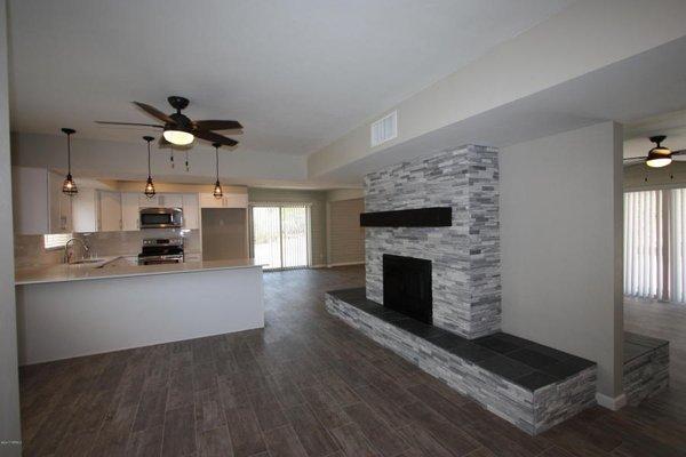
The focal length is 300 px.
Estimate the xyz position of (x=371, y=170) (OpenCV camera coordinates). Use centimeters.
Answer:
(44, -91, 470)

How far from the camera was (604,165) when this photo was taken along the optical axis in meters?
2.46

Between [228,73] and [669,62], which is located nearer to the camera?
[669,62]

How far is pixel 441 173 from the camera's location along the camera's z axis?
344cm

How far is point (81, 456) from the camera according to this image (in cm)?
204

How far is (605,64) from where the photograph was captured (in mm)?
1549

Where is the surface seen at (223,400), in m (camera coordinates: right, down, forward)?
(-1.07, 1.54, 2.68)

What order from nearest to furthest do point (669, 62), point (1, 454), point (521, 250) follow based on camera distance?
point (1, 454)
point (669, 62)
point (521, 250)

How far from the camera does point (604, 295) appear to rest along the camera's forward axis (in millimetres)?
2516

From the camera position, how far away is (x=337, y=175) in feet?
17.0

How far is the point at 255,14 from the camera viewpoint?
69.1 inches

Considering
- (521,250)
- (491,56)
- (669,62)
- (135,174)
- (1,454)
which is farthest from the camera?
(135,174)

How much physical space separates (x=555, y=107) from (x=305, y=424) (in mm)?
3016

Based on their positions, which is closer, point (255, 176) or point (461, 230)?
point (461, 230)

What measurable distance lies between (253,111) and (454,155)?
228 cm

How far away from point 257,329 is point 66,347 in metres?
2.23

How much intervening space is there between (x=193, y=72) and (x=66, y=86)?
1263 mm

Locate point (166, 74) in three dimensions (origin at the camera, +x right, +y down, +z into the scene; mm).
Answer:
(-1453, -1265, 2455)

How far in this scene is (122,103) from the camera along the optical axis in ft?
9.95

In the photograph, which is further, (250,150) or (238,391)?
(250,150)

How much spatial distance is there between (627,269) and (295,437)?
719cm

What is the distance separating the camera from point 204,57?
221 centimetres

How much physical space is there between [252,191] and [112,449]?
7.33 m
